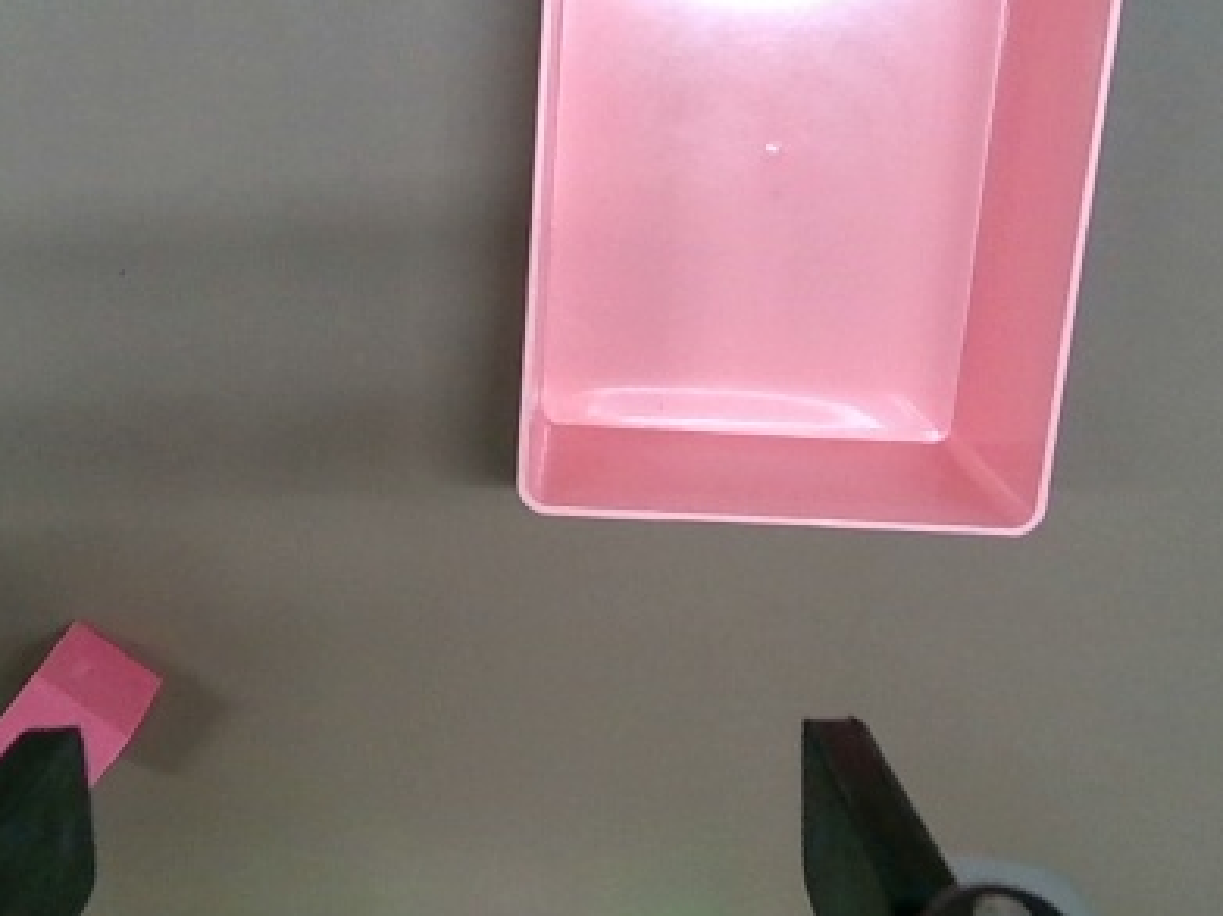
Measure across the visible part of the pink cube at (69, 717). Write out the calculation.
Real span ~ 5.6 cm
Edges: (28, 686), (117, 754)
Span in the image = sqrt((117 - 28)**2 + (754 - 686)**2) = 112 px
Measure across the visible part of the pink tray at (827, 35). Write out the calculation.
Real span ~ 25.4 cm
Edges: (539, 137), (1092, 168)
Span in the image = sqrt((1092 - 539)**2 + (168 - 137)**2) = 554 px
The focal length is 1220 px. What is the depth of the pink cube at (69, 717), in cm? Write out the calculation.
Depth = focal length * real span / span in the image = 1220 * 5.6 / 112 = 61.0 cm
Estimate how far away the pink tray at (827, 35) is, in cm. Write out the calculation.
Depth = focal length * real span / span in the image = 1220 * 25.4 / 554 = 55.9 cm
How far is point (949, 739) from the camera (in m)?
0.68
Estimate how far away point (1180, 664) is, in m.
0.67
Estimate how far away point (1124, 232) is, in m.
0.62
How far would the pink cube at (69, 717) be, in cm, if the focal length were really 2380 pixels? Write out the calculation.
Depth = focal length * real span / span in the image = 2380 * 5.6 / 112 = 119.0 cm
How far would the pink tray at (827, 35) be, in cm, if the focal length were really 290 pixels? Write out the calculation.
Depth = focal length * real span / span in the image = 290 * 25.4 / 554 = 13.3 cm
